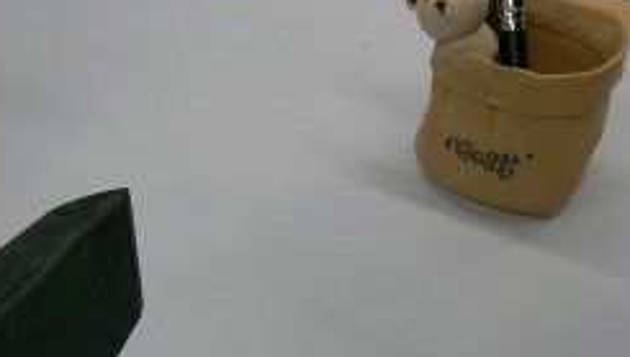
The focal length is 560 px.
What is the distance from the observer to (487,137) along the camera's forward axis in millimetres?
227

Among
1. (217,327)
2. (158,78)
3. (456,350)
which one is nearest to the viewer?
(456,350)

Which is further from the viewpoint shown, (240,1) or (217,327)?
(240,1)

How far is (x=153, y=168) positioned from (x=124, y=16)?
0.20 m

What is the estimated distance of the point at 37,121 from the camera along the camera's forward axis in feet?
1.17

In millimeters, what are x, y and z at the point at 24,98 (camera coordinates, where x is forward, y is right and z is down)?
(379, -192, -53)

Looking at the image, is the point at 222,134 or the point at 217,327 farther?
the point at 222,134

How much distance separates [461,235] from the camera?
0.810 ft

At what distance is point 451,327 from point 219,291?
3.84 inches

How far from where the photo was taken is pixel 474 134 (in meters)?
0.23

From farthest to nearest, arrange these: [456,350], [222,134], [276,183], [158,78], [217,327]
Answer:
[158,78] → [222,134] → [276,183] → [217,327] → [456,350]

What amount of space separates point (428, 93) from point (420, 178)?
0.246ft

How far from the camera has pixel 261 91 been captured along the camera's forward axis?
0.35 metres

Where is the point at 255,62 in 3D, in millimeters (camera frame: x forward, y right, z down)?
(378, -39, -78)

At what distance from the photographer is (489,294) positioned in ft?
0.73

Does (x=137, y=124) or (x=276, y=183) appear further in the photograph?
(x=137, y=124)

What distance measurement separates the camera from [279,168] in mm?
296

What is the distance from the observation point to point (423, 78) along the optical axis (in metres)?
0.34

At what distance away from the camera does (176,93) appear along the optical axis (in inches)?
14.26

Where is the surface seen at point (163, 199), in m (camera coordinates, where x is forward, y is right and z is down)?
(0.289, -0.077, 0.010)

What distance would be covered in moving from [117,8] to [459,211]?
351mm

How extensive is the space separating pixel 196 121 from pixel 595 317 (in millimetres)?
235

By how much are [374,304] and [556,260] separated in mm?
79
